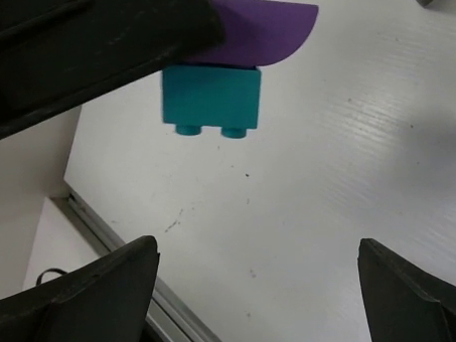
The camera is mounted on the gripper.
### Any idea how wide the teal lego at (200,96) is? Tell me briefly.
Roughly 0.7 inches.

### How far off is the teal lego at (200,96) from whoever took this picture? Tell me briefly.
Depth: 5.0 inches.

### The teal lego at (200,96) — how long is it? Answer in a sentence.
That's around 1.2 inches.

